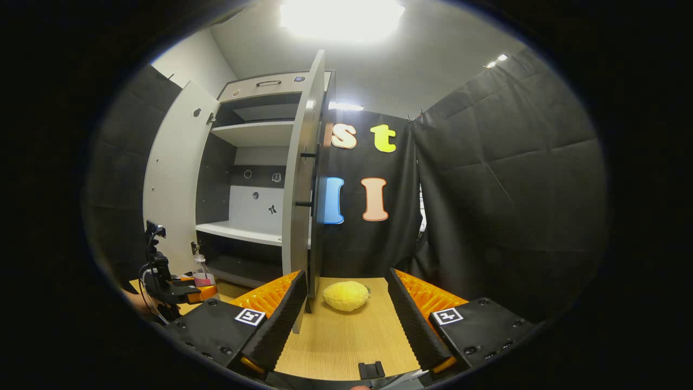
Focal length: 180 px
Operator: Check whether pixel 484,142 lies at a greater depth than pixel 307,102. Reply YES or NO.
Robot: YES
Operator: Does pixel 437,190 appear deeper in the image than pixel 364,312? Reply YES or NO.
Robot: YES
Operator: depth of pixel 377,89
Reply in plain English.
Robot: That's 160.0 cm.
